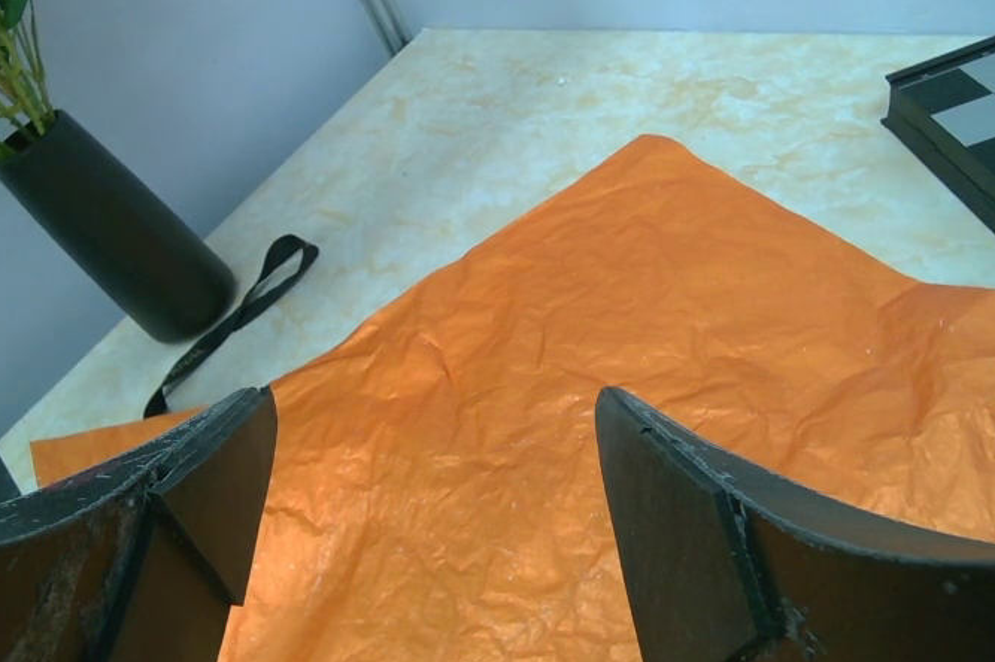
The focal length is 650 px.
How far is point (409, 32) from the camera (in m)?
0.883
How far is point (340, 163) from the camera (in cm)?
71.9
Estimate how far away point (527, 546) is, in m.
0.361
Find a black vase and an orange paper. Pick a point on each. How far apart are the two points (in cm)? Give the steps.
Black vase: at (120, 233), depth ≈ 53.6 cm
Orange paper: at (880, 382), depth ≈ 33.1 cm
Difference across the image ≈ 50.8 cm
Depth difference = 53.6 − 33.1 = 20.5 cm
Straight-line distance = √(difference across the image² + depth difference²) = √(50.8² + 20.5²) = 54.8 cm
